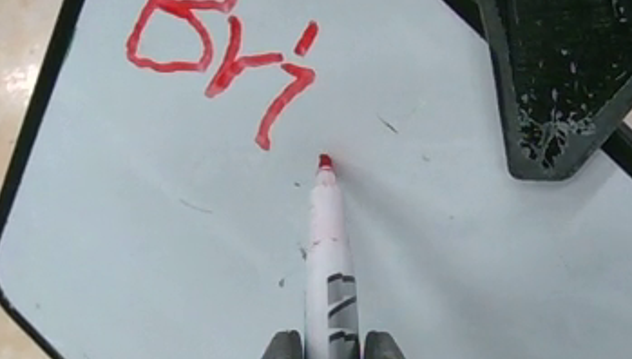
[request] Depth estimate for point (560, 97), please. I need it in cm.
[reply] Looking through the camera, point (560, 97) is about 14 cm away.
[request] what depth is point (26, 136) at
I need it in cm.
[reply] From the lens, point (26, 136) is about 25 cm away.
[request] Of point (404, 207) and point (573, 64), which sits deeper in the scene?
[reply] Out of point (404, 207) and point (573, 64), the one further from the camera is point (404, 207).
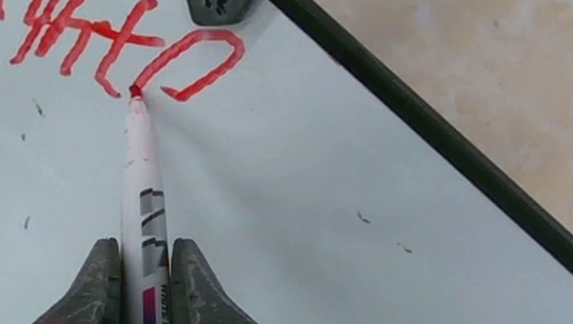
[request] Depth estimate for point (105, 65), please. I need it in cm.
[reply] Looking through the camera, point (105, 65) is about 18 cm away.
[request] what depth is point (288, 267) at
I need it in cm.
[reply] From the lens, point (288, 267) is about 19 cm away.
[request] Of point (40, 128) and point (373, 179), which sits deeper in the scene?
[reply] Out of point (40, 128) and point (373, 179), the one further from the camera is point (40, 128).
